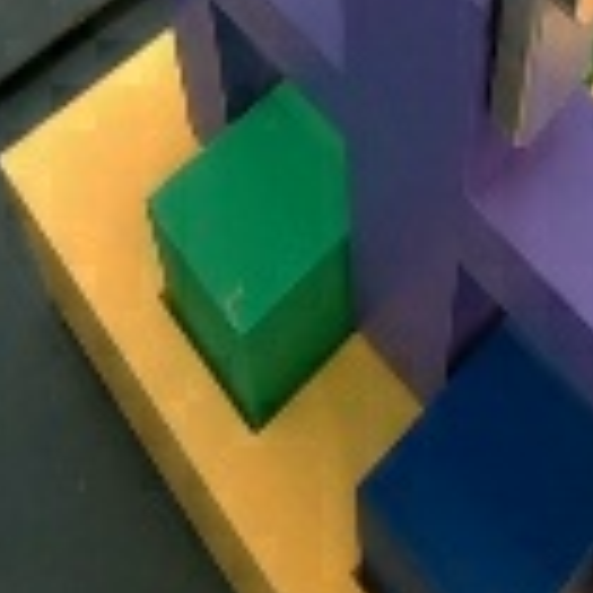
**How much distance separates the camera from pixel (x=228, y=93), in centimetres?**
21.9

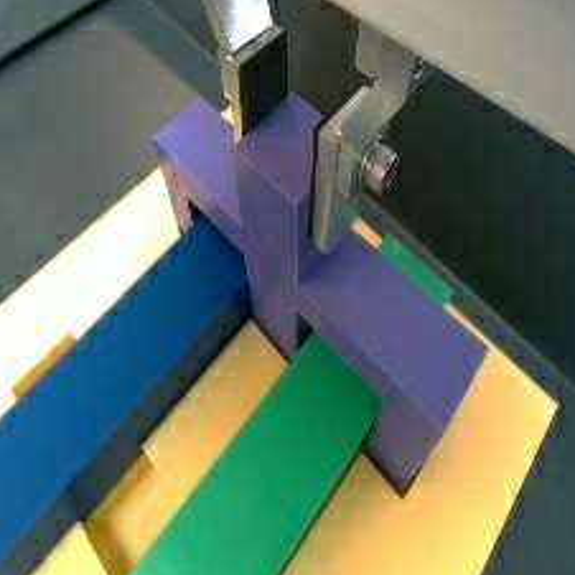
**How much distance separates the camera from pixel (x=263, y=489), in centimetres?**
15.1

